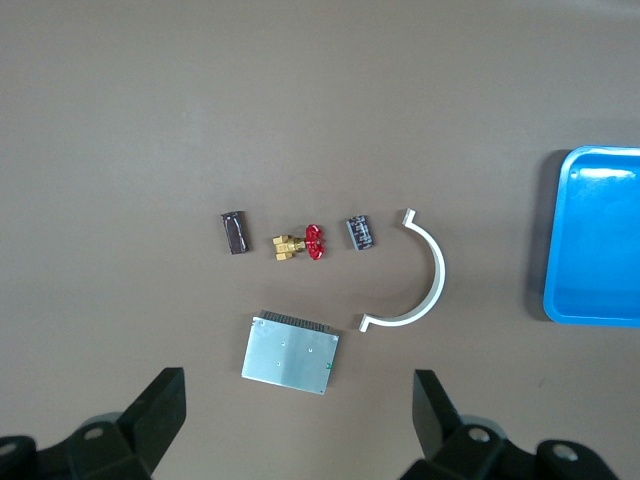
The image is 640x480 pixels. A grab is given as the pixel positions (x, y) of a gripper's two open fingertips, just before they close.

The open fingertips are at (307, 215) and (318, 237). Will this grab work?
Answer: No

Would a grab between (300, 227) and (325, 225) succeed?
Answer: Yes

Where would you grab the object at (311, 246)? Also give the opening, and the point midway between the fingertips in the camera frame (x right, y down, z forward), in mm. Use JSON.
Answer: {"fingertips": [[299, 243], [330, 238]], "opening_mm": 47, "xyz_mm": [-12, -5, 579]}

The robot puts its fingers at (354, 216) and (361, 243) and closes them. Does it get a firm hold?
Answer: No

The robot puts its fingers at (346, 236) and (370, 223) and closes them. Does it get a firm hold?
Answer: Yes

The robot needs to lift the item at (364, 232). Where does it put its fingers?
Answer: [[343, 236], [373, 226]]

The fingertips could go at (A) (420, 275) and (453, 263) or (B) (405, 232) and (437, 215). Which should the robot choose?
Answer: A

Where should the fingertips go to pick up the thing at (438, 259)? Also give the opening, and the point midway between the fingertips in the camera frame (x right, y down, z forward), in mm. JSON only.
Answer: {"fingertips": [[424, 284], [443, 291]], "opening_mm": 32, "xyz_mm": [170, 68, 597]}

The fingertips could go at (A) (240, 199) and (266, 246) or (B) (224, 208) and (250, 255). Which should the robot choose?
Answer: B

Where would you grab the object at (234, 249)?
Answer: [[223, 235], [251, 228]]

